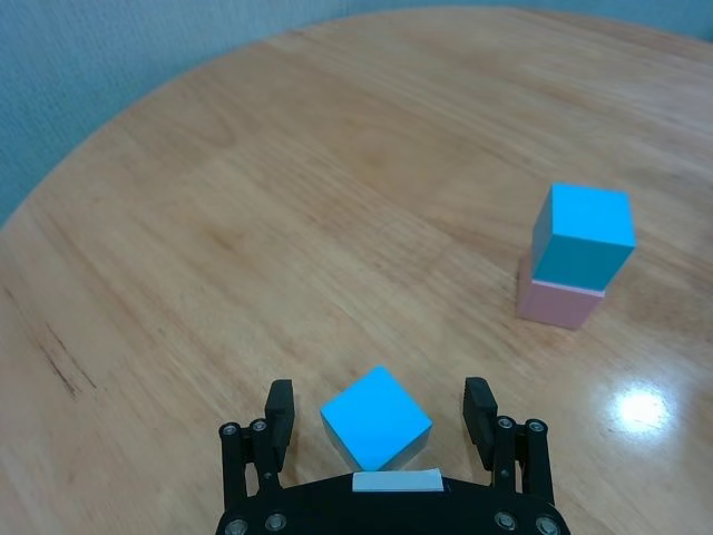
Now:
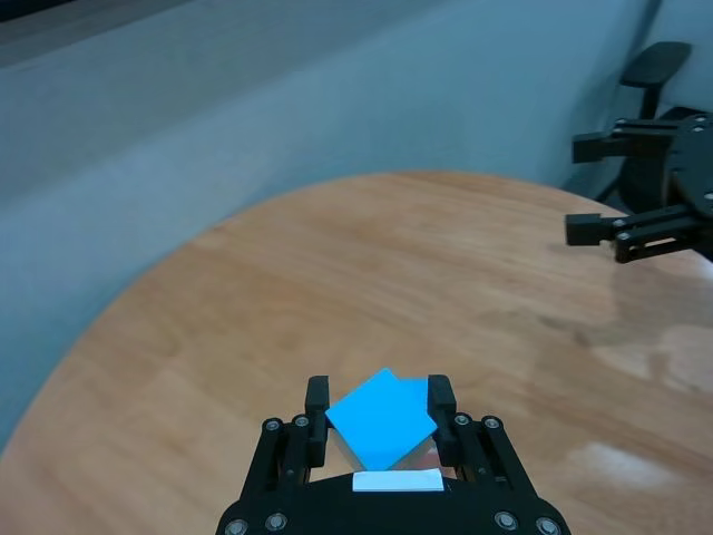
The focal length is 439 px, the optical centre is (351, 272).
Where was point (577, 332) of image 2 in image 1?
out of view
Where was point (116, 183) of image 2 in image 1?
out of view
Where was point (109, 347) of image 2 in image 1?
[152, 127]
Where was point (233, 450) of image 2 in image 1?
[291, 256]
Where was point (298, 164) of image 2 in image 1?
out of view
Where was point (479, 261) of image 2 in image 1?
[631, 115]
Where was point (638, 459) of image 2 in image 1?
out of view
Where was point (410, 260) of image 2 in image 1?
[539, 100]
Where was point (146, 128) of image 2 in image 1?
out of view
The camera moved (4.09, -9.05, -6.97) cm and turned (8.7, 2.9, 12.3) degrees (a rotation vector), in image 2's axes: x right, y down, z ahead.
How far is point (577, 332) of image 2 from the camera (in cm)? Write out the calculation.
Match in image 1: out of view, so can't triangulate
Estimated depth ≈ 33.5 cm
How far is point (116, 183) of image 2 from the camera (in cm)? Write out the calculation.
Match in image 1: out of view, so can't triangulate
Estimated depth ≈ 40.6 cm
